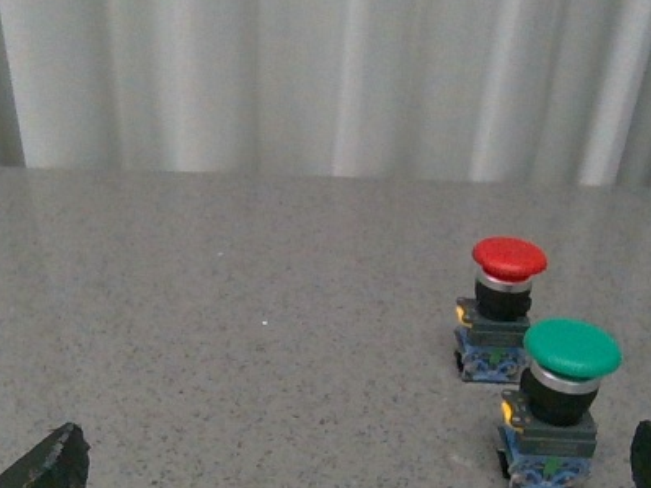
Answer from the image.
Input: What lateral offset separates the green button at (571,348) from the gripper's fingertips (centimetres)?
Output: right 10.6
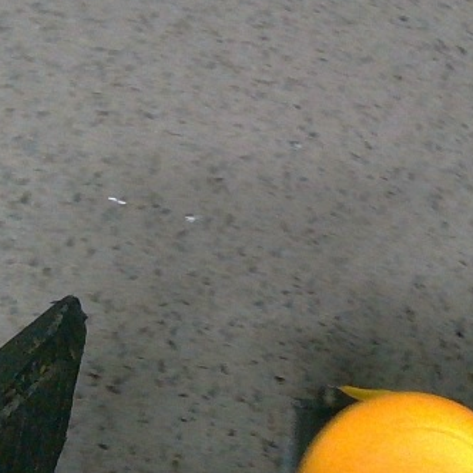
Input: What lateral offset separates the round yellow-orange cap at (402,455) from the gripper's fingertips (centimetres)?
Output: right 1.2
